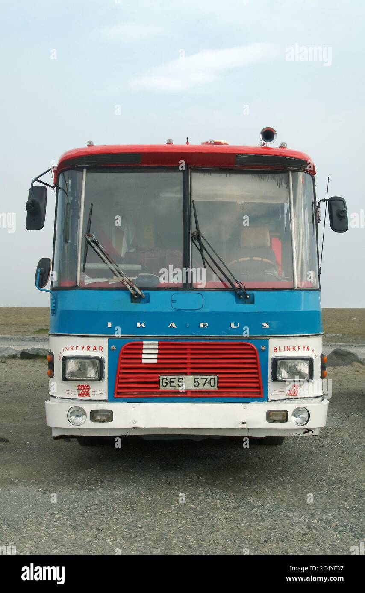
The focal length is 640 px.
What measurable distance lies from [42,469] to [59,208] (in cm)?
252

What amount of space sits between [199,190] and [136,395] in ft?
6.16

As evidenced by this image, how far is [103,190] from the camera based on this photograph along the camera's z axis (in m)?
5.68

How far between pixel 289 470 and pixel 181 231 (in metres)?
2.62

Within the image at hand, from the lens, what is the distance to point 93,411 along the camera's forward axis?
5281 millimetres

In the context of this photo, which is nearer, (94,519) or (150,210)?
(94,519)

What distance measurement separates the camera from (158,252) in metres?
5.58

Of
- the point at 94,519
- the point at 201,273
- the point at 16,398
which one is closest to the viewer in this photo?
the point at 94,519

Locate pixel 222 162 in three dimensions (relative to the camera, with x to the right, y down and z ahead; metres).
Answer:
(0.36, -1.19, 5.70)

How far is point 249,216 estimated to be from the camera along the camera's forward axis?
5.73 meters

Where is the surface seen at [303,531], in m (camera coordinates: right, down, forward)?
(0.84, 1.64, 4.45)

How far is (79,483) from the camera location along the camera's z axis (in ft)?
18.5

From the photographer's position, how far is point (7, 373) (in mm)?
15469

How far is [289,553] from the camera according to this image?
13.1 ft

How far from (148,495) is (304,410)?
1.47 metres

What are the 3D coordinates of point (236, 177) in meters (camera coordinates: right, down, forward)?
(0.48, -1.07, 5.73)

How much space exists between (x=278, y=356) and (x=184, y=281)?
1018 mm

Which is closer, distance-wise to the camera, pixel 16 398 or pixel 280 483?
pixel 280 483

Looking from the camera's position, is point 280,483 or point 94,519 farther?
point 280,483

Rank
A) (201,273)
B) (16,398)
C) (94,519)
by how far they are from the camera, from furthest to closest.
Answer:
1. (16,398)
2. (201,273)
3. (94,519)

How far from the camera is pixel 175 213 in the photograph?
5.63 meters

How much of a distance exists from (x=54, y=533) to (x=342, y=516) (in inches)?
84.2

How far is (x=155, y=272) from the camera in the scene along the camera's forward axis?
554 centimetres
